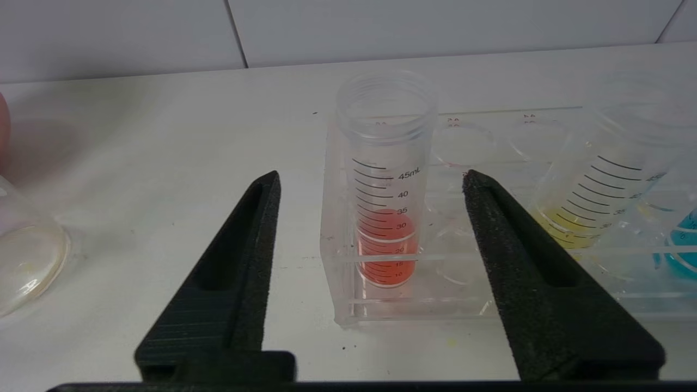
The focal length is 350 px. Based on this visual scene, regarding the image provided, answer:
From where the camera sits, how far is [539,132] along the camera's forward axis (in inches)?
10.72

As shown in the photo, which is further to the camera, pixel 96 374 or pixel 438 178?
pixel 438 178

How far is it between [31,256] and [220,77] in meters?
0.216

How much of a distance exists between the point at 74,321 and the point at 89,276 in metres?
0.028

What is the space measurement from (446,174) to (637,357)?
0.194 metres

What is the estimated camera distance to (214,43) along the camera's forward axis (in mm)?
343

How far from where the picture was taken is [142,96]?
342 mm

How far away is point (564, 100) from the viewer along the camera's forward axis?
29.5 cm

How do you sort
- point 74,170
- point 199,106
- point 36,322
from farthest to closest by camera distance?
point 199,106 → point 74,170 → point 36,322

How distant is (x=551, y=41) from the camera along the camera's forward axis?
1.100ft

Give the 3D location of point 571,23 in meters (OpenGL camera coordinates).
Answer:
(0.209, 0.157, -0.321)

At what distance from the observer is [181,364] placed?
6.1cm

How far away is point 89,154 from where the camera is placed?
29.2cm

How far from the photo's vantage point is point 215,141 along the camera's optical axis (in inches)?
11.45

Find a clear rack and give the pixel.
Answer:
(435, 308)

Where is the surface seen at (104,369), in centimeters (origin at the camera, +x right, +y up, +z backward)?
(-12.7, -9.3, -18.3)

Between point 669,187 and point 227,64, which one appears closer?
point 669,187

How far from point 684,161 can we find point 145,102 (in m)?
0.443
